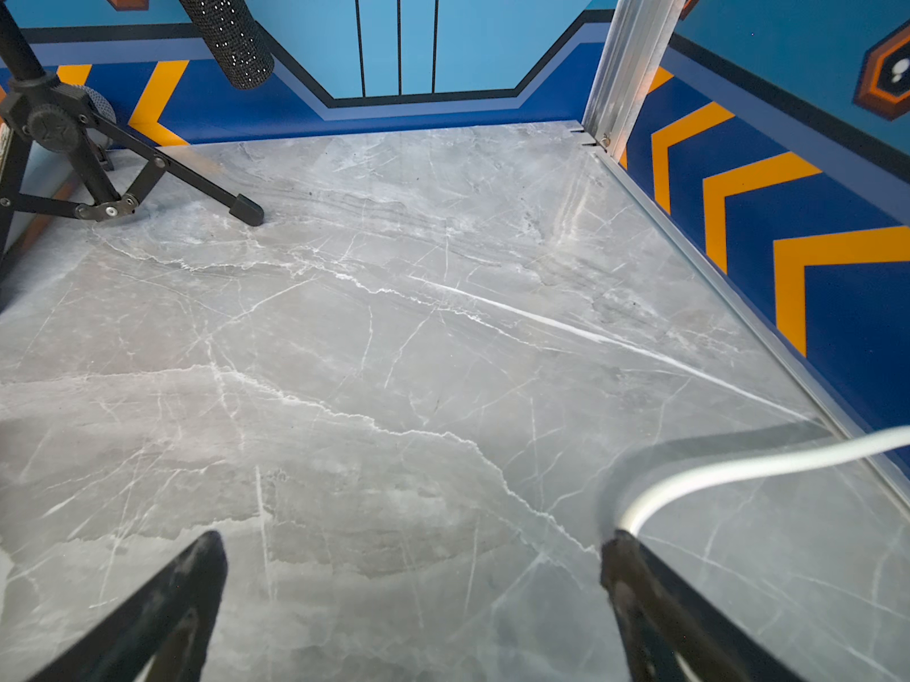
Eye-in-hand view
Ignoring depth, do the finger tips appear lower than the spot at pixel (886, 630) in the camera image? no
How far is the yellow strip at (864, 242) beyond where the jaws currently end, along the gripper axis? about 6.9 inches
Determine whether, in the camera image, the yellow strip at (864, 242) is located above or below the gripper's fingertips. above
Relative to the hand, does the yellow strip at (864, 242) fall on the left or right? right
